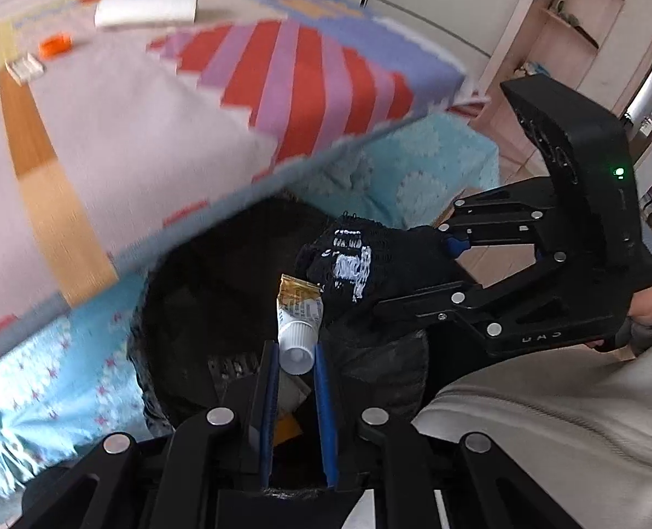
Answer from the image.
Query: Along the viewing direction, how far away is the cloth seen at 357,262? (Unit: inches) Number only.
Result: 6.7
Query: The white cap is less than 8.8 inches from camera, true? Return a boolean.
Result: true
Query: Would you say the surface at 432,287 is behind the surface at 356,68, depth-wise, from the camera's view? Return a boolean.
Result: false
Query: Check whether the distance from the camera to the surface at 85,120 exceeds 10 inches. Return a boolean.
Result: false
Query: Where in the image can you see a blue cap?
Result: not in the image
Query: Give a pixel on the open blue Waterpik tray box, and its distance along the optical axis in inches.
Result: no open blue Waterpik tray box in this image
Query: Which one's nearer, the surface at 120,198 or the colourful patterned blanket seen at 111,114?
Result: surface at 120,198
